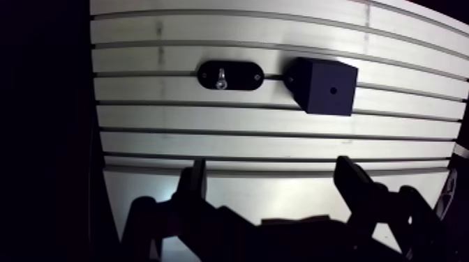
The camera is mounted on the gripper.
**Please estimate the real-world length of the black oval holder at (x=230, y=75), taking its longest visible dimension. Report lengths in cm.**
Approximately 10.6 cm

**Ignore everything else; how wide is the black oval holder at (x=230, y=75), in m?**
Approximately 0.046 m

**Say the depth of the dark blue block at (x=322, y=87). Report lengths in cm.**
Approximately 35.7 cm

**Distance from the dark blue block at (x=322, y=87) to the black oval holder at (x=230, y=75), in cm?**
Approximately 14.0 cm

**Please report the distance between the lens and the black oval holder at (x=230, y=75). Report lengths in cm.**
Approximately 40.6 cm

